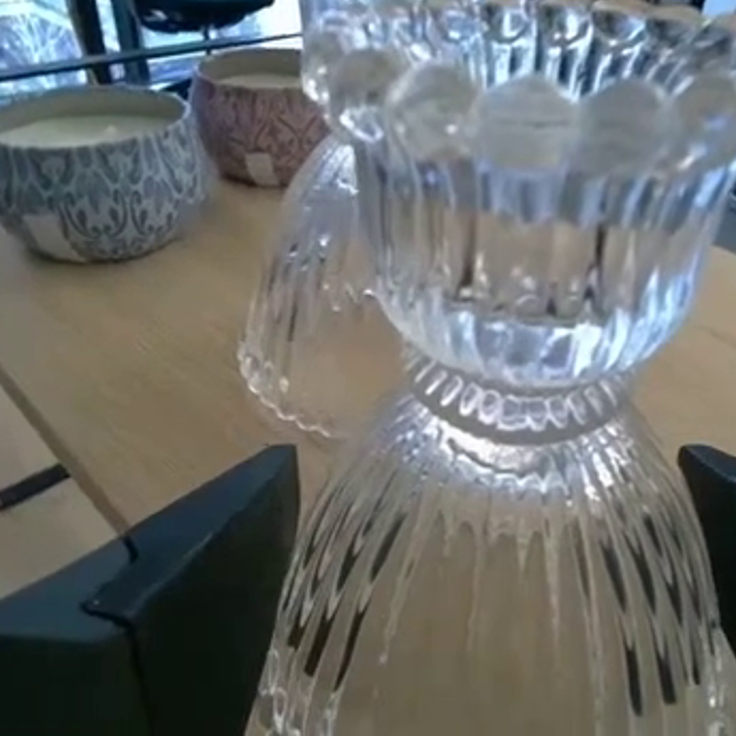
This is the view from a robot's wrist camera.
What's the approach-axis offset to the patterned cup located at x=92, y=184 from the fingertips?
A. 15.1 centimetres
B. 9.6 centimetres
B
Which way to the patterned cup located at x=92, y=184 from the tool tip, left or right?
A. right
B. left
B
